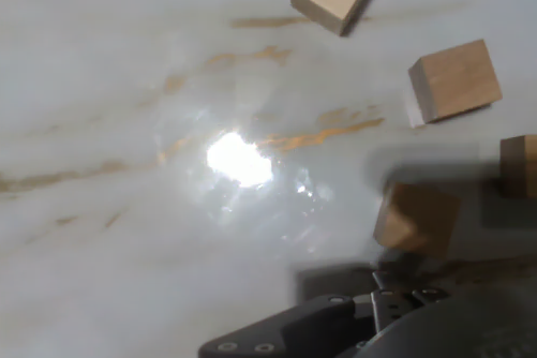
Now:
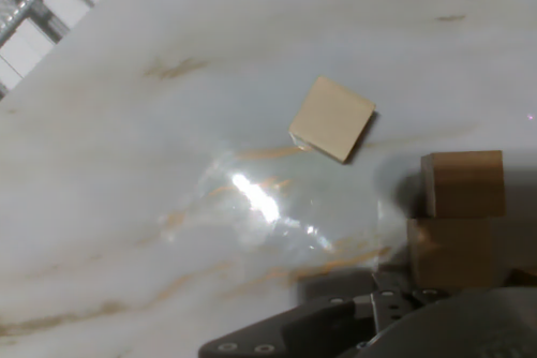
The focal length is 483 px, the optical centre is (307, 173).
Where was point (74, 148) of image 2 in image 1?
[75, 11]
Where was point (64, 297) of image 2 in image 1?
[65, 155]
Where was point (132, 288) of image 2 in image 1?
[131, 150]
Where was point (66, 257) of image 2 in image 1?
[67, 117]
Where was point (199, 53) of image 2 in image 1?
out of view
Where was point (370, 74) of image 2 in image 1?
out of view
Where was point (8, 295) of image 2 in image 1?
[9, 152]
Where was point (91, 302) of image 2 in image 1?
[91, 161]
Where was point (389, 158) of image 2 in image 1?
[385, 32]
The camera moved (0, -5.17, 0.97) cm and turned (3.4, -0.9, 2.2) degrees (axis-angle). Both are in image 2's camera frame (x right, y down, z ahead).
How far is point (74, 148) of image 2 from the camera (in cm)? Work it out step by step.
In image 1: (75, 11)
Lens distortion: small
Corrected for the turn = (75, 11) rotated by (-3.4, 0.9, -2.2) degrees = (83, 52)
Parallax in y = 52 − 148 = -96 px
Pixels from centre = 52 − 173 = -121 px
Depth = (focal length × move down − pixels from centre × move ahead) / parallax = (483 × (-5.17) − (-121) × 0.97) / (-96) = (-2497.11 − (-117.37)) / (-96) = -2379.74 / (-96) = 24.8 cm
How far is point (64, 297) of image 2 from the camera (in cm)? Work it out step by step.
In image 1: (65, 155)
Lens distortion: small
Corrected for the turn = (65, 155) rotated by (-3.4, 0.9, -2.2) degrees = (74, 193)
Parallax in y = 193 − 297 = -104 px
Pixels from centre = 193 − 173 = 20 px
Depth = (focal length × move down − pixels from centre × move ahead) / parallax = (483 × (-5.17) − 20 × 0.97) / (-104) = (-2497.11 − 19.4) / (-104) = -2516.51 / (-104) = 24.2 cm
